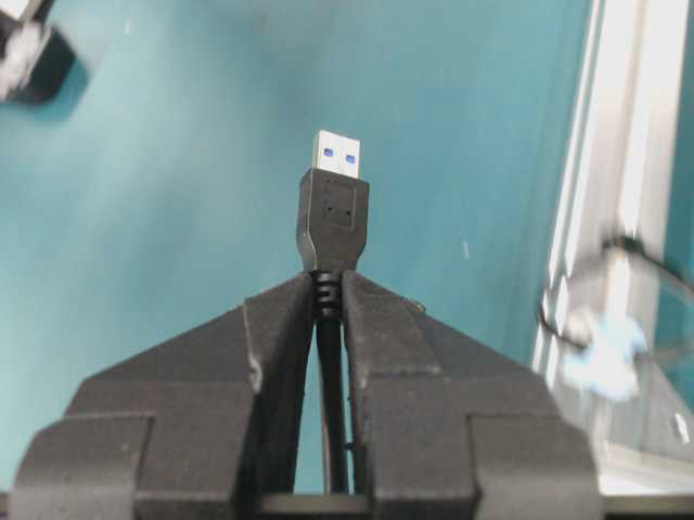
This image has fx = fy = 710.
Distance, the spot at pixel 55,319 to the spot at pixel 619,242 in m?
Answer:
~0.185 m
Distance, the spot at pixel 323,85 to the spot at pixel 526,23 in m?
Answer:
~0.086 m
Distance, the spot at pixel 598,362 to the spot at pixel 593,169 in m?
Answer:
~0.070 m
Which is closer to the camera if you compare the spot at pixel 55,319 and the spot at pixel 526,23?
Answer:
The spot at pixel 55,319
